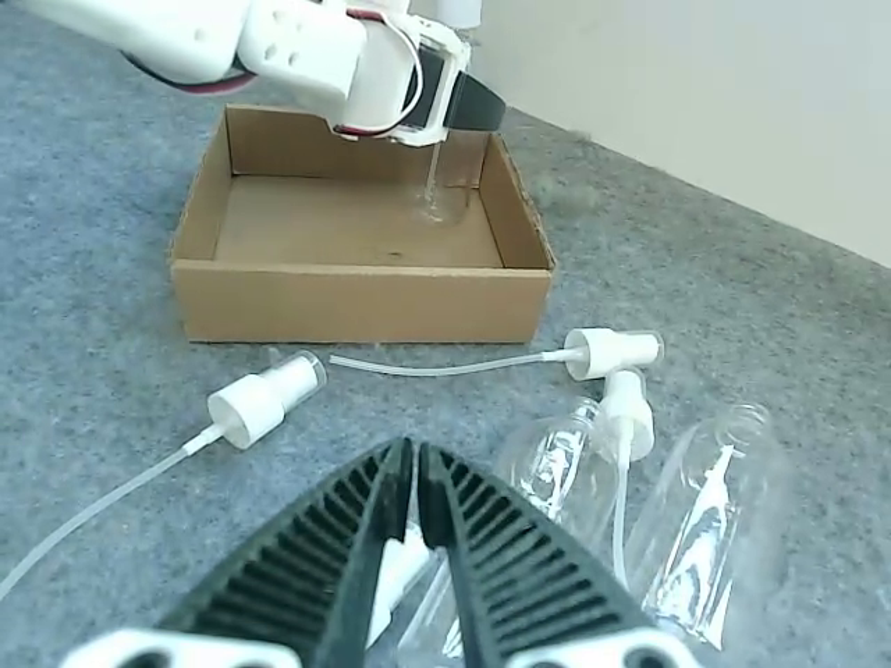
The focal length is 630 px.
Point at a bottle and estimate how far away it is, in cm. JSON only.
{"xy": [703, 542], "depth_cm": 22.7}
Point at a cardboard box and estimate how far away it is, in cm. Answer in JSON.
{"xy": [301, 244], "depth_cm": 32.4}
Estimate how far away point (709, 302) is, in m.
0.337
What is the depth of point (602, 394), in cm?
27.6
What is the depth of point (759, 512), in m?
0.240
